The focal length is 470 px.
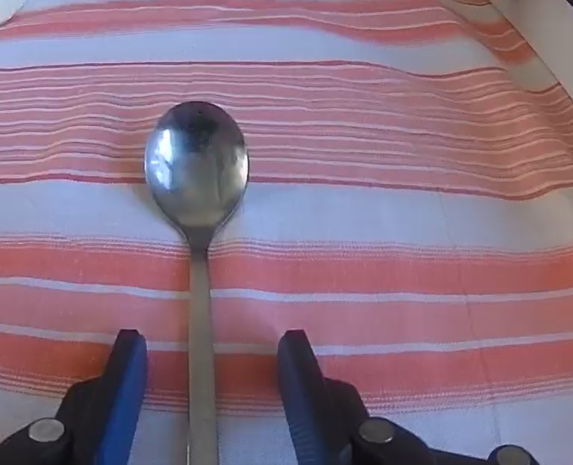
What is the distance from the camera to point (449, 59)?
0.226 m

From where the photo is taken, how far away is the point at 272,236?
0.494ft

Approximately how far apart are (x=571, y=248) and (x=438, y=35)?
14.5cm

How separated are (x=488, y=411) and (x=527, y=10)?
9.44 inches

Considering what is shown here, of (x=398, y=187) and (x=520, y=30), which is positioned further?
(x=520, y=30)

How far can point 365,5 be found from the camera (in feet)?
0.852

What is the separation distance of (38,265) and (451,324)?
0.131 meters

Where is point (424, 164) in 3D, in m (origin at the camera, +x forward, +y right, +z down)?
(0.178, 0.056, -0.026)

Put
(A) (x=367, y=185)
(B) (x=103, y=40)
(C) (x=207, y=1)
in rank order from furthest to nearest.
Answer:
(C) (x=207, y=1), (B) (x=103, y=40), (A) (x=367, y=185)

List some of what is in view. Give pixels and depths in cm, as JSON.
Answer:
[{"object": "metal spoon", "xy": [198, 166], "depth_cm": 14.5}]

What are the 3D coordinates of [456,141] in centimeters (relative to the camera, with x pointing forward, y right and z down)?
(19.0, 7.5, -3.8)

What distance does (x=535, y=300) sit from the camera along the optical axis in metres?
0.143

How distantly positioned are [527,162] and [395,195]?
71 mm

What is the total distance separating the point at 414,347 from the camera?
13.1 centimetres

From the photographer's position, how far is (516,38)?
0.836 feet

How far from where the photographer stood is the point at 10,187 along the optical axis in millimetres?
151

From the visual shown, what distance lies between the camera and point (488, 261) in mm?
152
